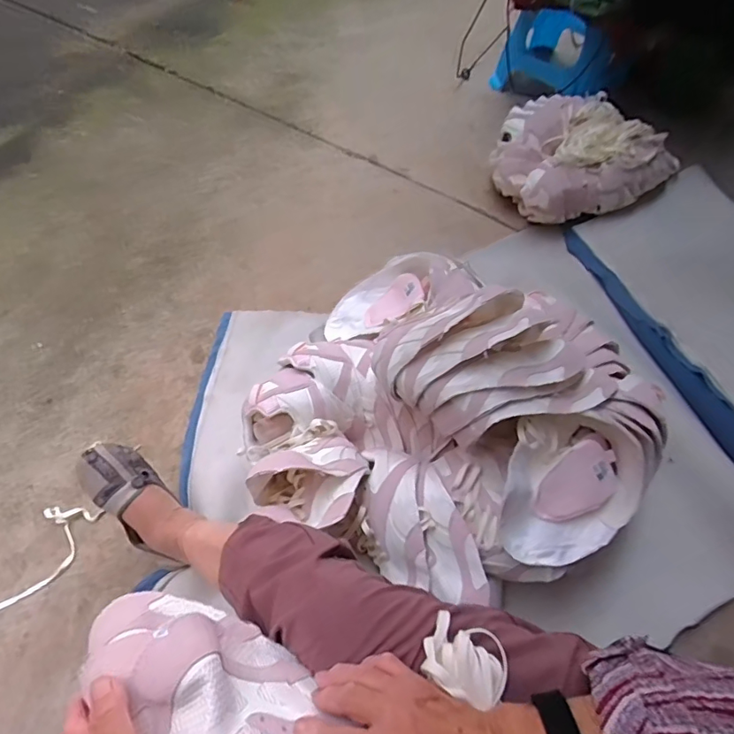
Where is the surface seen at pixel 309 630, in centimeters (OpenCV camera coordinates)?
(-4.9, 22.5, 43.2)

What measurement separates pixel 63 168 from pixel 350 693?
54.28 inches

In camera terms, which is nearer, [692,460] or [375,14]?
[692,460]

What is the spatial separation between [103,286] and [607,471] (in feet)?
3.279

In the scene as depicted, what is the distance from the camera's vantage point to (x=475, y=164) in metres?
1.306

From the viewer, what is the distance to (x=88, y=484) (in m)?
0.685

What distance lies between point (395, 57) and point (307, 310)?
106.4 cm

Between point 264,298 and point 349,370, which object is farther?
point 264,298

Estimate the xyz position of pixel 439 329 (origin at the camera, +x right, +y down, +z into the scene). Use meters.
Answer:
(0.091, -0.048, 0.639)

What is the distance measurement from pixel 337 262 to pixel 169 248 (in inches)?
14.78

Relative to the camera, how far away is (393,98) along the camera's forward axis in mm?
1505

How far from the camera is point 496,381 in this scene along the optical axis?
24.85 inches

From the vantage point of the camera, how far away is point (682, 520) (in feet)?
3.084

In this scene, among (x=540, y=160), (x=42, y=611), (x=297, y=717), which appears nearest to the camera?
(x=297, y=717)

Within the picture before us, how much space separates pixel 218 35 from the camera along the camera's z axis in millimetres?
1698

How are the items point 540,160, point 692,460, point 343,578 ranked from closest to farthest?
point 343,578 → point 692,460 → point 540,160

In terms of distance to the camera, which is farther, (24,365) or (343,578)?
(24,365)

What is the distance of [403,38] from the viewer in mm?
1639

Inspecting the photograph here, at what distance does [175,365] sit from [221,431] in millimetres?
186

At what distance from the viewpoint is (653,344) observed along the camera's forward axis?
105.3cm

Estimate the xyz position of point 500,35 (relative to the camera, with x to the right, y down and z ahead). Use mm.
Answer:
(405, -1002, 1526)

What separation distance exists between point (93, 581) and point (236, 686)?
19.66 inches

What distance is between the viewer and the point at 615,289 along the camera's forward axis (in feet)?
3.701
